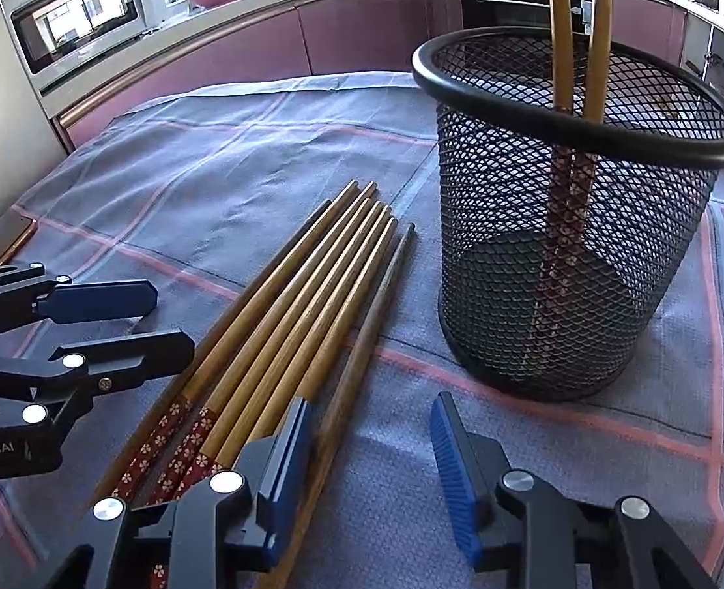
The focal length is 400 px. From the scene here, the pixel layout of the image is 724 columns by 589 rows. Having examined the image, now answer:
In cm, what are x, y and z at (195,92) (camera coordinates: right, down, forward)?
(-19.4, -23.7, 39.5)

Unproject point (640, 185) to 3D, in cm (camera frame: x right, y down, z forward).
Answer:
(5.5, -2.2, 6.3)

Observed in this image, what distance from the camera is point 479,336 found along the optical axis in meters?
0.124

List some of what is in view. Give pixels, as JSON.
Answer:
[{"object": "microwave", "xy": [84, 8]}]

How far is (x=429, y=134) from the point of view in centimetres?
25.1

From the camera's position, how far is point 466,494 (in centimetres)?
7.5

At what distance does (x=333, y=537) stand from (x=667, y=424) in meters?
0.119

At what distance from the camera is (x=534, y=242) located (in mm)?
84

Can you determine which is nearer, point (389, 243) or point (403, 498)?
point (403, 498)

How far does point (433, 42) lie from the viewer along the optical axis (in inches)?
3.76

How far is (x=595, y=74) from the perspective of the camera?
3.66 inches

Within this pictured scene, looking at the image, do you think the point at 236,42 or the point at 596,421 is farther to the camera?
the point at 236,42

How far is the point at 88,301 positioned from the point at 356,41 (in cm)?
140.8

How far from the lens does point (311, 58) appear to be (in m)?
1.041

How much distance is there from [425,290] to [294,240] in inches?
2.79

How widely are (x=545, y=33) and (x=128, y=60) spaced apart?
76.0 centimetres

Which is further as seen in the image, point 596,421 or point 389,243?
point 389,243

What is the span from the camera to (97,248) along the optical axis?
0.228m
